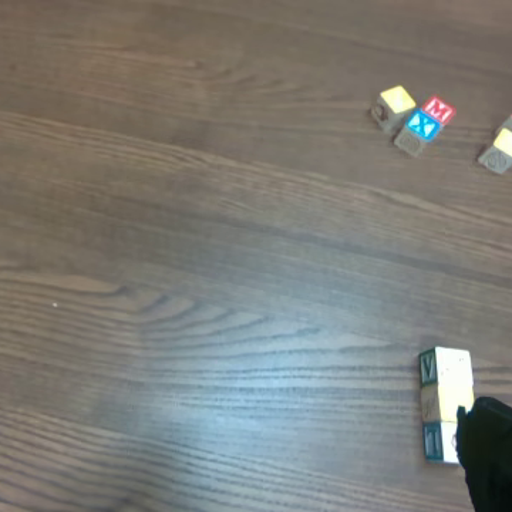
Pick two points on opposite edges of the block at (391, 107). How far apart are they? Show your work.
Real size ~ 3.7 cm
Opposite edges: (379, 95), (403, 119)
Apparent size = sqrt((403 - 379)**2 + (119 - 95)**2) = 34 px
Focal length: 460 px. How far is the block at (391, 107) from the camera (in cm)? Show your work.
Distance from the camera = focal length * real size / apparent size = 460 * 3.7 / 34 = 50.1 cm
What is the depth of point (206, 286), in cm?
42.6
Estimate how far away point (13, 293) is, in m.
0.406
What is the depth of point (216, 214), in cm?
45.6
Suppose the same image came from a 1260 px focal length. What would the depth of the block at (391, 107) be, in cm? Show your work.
Distance from the camera = focal length * real size / apparent size = 1260 * 3.7 / 34 = 137.1 cm
